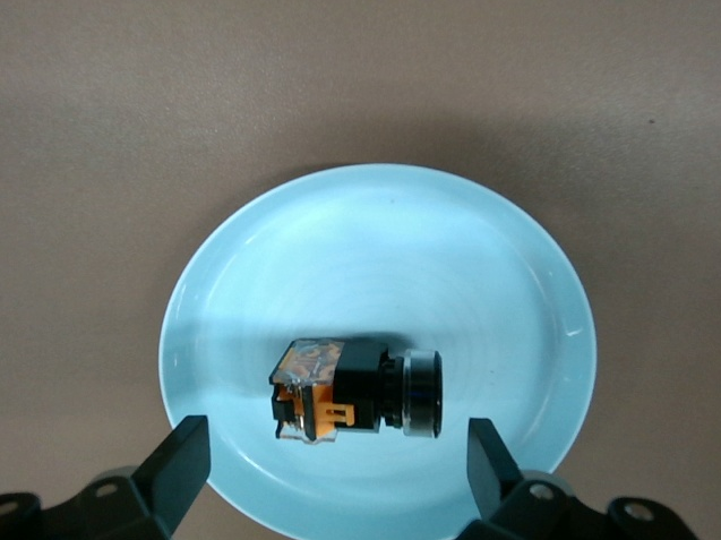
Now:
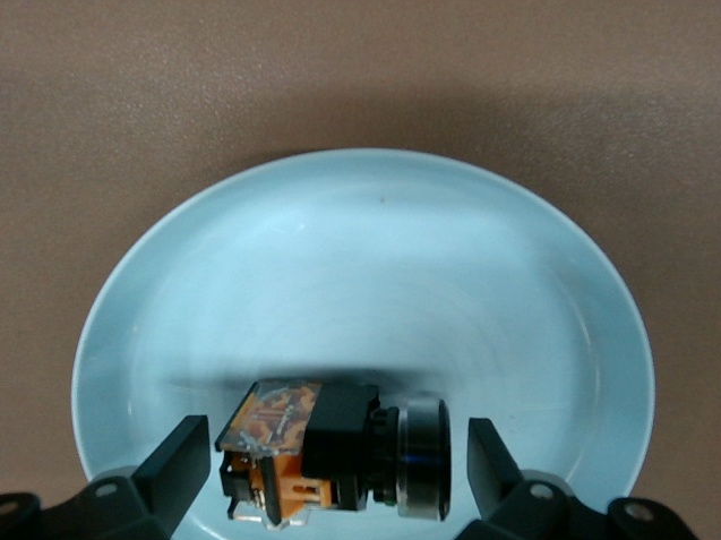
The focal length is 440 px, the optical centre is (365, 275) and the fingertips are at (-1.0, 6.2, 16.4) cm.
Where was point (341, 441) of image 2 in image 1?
[362, 376]
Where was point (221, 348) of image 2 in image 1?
[268, 312]
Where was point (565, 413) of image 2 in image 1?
[532, 369]
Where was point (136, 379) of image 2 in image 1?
[203, 337]
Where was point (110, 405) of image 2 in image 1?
[184, 358]
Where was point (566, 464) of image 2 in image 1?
[533, 411]
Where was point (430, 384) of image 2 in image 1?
[428, 343]
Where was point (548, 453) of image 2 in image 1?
[519, 400]
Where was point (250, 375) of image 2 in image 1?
[289, 335]
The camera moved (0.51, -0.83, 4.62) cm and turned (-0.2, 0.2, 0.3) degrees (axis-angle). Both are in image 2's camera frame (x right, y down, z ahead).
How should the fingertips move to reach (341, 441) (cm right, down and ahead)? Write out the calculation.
Same point in image 1: (362, 376)
Lens distortion: small
With the camera's turn undone = (362, 376) rotated by (0.2, -0.2, -0.3) degrees = (361, 374)
Parallax in y = 374 - 441 = -67 px
Pixels from centre = 374 - 275 = 99 px
Depth = (focal length * move down - pixels from centre * move ahead) / parallax = (440 * (-0.83) - 99 * 4.62) / (-67) = (-365.2 - 457.38) / (-67) = -822.58 / (-67) = 12.3 cm
Right of the camera = (x - centre x) * depth / focal length = (341 - 365) * 12.3 / 440 = -0.7 cm
Down from the camera = (y - centre y) * depth / focal length = (441 - 275) * 12.3 / 440 = 4.6 cm
From the fingertips = (right, down, depth) - fingertips = (-0.7, 4.6, 12.3) - (-1.0, 6.2, 16.4) = (0.3, -1.6, -4.1) cm
Is that point where the fingertips would close? no
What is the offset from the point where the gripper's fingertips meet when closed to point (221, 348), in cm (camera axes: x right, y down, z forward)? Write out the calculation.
Same point in image 1: (268, 312)
Lens distortion: small
With the camera's turn undone = (268, 312) rotated by (0.2, -0.2, -0.3) degrees = (267, 311)
Parallax in x = 267 - 221 = 46 px
Pixels from centre = 267 - 365 = -98 px
Depth = (focal length * move right - pixels from centre * move ahead) / parallax = (440 * 0.51 - (-98) * 4.62) / 46 = (224.4 - (-452.76)) / 46 = 677.16 / 46 = 14.7 cm
Right of the camera = (x - centre x) * depth / focal length = (221 - 365) * 14.7 / 440 = -4.8 cm
Down from the camera = (y - centre y) * depth / focal length = (348 - 275) * 14.7 / 440 = 2.4 cm
From the fingertips = (right, down, depth) - fingertips = (-4.8, 2.4, 14.7) - (-1.0, 6.2, 16.4) = (-3.8, -3.8, -1.7) cm
Is that point where the fingertips would close? no
